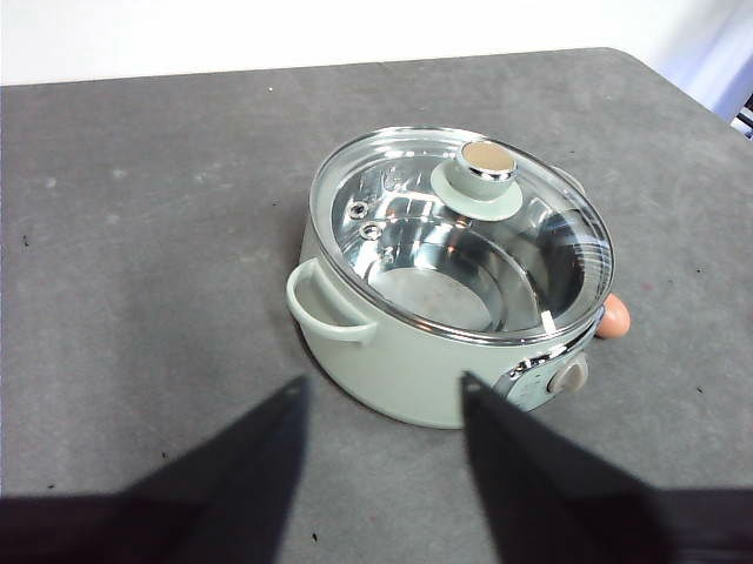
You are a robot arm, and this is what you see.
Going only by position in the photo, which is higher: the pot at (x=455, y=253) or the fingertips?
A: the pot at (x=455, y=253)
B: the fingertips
A

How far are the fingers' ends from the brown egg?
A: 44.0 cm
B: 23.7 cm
A

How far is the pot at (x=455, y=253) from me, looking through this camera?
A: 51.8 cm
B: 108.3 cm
A

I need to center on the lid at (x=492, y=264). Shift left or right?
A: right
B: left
A

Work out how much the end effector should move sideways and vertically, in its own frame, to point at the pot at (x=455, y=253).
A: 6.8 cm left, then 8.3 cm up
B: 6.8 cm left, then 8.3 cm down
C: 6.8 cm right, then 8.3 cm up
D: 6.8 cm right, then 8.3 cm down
D

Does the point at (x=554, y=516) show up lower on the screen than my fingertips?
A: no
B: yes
B

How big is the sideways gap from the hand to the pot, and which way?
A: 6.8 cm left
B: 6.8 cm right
B

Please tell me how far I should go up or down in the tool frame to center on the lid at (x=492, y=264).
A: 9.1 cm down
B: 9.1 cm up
A

